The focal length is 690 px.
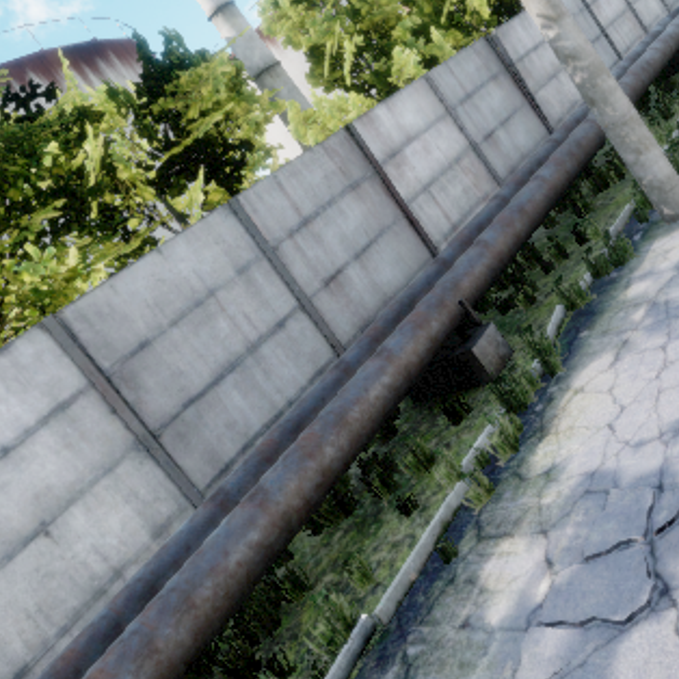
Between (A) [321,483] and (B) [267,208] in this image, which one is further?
(B) [267,208]

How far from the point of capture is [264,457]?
7.83 metres

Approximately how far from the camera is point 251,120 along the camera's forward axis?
14.9 meters

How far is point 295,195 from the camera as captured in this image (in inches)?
436

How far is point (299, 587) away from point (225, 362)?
340cm

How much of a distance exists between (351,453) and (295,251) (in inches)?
177

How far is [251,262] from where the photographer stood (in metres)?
10.4

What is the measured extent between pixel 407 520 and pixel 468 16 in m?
17.4

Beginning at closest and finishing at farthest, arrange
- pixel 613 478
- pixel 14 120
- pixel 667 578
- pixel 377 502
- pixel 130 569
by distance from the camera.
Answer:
pixel 667 578 → pixel 613 478 → pixel 377 502 → pixel 130 569 → pixel 14 120

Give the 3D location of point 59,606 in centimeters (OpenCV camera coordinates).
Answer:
(-282, 265, 853)

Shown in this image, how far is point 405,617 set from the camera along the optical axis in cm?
607

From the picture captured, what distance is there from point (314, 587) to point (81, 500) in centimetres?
297

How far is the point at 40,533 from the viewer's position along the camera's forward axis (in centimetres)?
854

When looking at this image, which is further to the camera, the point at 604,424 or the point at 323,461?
the point at 323,461

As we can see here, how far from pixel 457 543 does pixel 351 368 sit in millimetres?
2803

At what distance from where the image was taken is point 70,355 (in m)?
8.96

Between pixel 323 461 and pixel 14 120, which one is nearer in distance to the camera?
pixel 323 461

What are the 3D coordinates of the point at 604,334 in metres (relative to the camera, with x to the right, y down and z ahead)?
(2.96, -0.06, 7.50)

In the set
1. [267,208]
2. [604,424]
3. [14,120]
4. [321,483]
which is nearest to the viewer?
[604,424]

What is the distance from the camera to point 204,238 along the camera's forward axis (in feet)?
33.0

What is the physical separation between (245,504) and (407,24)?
13.6 metres

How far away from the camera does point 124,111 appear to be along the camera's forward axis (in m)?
15.7

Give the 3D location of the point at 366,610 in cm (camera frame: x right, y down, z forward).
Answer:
(29, 225, 656)
